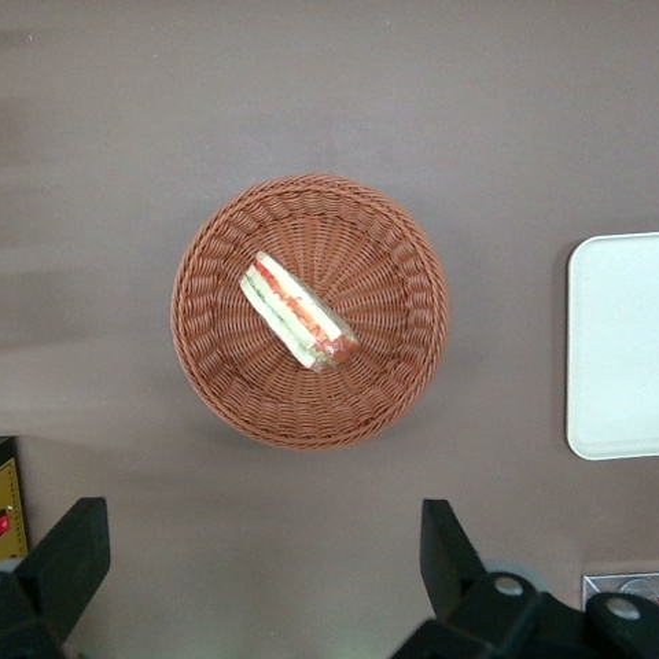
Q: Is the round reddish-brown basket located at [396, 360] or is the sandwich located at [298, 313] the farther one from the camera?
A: the round reddish-brown basket
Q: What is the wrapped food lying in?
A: The wrapped food is lying in a round wicker basket.
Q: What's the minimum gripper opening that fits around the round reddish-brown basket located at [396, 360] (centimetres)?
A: ~29.2 centimeters
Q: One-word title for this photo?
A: Sandwich
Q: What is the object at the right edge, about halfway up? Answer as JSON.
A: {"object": "white tray"}
